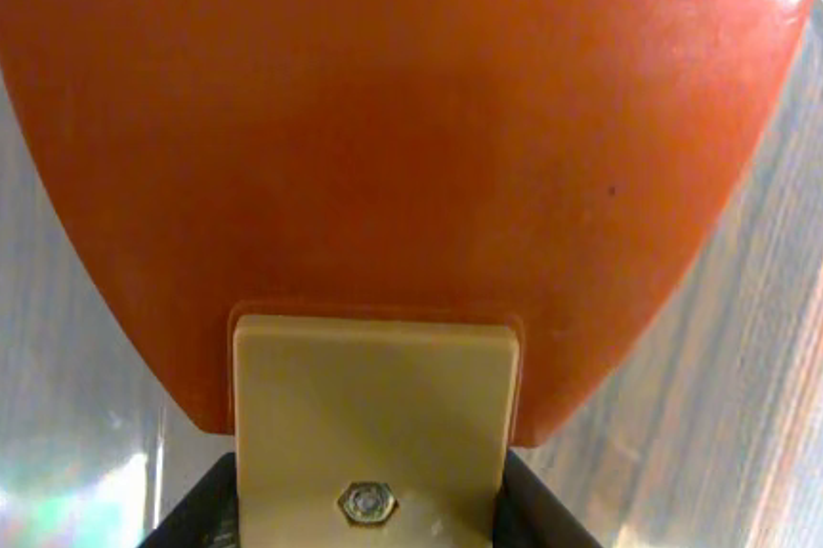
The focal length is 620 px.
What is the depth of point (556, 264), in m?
0.076
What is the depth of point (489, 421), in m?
0.077
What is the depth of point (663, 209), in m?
0.075
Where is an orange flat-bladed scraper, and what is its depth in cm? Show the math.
Location: (390, 146)
Endpoints: (44, 182), (738, 182)
Size in the image = 738 - 44 = 694 px
Physical size ≈ 8.4 cm
Distance = focal length × physical size / size in the image = 620 × 8.4 / 694 = 7.5 cm
